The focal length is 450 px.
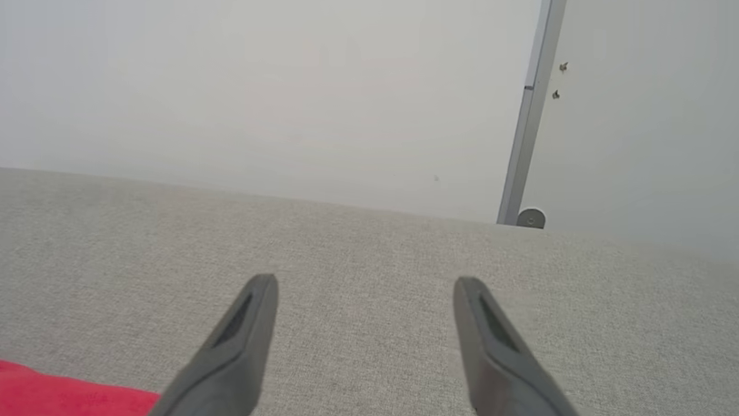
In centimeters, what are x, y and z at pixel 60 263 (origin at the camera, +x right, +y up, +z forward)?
(-25.0, -4.5, 35.4)

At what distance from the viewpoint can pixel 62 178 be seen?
1.712 feet

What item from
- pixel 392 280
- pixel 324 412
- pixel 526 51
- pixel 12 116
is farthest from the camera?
pixel 12 116

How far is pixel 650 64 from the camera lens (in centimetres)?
63.7

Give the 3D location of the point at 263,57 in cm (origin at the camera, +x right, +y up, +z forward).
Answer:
(-15.3, 21.6, 64.5)

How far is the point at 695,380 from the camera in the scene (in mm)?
281

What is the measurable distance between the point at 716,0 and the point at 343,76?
505 millimetres

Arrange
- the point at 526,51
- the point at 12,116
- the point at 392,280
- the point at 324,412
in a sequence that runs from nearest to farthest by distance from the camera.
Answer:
the point at 324,412 < the point at 392,280 < the point at 526,51 < the point at 12,116

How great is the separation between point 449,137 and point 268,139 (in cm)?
27.9

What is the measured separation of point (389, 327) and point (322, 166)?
440mm

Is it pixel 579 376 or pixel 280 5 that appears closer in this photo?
pixel 579 376

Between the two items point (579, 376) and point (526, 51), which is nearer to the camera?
point (579, 376)

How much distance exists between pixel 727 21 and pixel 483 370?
0.741 meters

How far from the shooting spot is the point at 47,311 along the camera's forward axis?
306 millimetres

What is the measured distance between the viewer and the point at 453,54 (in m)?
0.604

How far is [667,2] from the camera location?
23.43 inches

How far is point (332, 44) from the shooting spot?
621 millimetres

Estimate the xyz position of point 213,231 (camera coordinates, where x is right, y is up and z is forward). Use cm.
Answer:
(-14.2, -2.2, 40.6)

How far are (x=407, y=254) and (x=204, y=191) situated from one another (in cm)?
24.7

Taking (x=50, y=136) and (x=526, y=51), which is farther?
(x=50, y=136)

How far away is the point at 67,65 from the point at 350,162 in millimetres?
474

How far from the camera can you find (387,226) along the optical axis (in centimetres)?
43.2

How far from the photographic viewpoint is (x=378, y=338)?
0.971 feet
